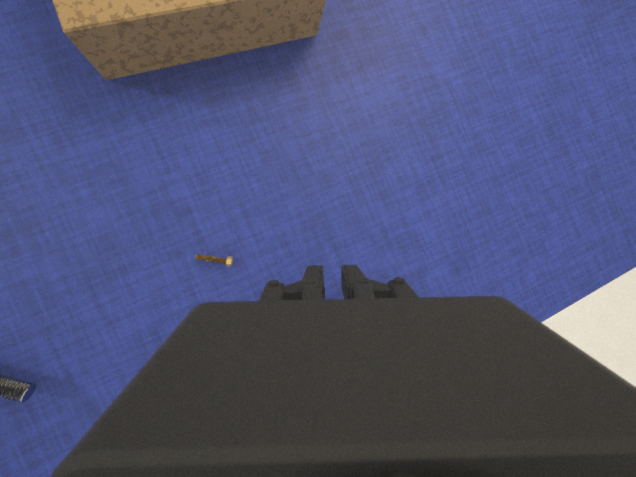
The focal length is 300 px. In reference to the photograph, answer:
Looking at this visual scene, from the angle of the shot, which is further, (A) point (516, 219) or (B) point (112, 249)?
(A) point (516, 219)

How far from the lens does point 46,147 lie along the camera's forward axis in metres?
0.148

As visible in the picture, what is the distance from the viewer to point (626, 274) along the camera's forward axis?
1.193m

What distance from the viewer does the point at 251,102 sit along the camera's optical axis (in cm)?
16.8

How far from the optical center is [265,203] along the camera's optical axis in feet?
0.546

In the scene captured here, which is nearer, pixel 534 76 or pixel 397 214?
pixel 397 214

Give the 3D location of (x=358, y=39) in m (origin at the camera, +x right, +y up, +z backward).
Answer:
(0.024, 0.119, -0.182)

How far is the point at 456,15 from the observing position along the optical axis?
19.5 cm

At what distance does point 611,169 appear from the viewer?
0.212 metres

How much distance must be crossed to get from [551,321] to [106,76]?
4.653 ft

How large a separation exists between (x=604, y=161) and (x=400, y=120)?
153mm

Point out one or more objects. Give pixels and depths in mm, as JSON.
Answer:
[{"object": "bolt", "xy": [215, 259], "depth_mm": 157}]

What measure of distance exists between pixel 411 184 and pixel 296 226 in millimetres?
75

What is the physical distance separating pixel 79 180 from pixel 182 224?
0.173 feet

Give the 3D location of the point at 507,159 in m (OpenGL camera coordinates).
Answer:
(0.123, 0.051, -0.197)

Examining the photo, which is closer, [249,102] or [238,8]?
[238,8]

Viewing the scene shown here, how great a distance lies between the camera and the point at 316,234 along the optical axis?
0.561ft

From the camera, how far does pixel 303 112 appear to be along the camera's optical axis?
173mm
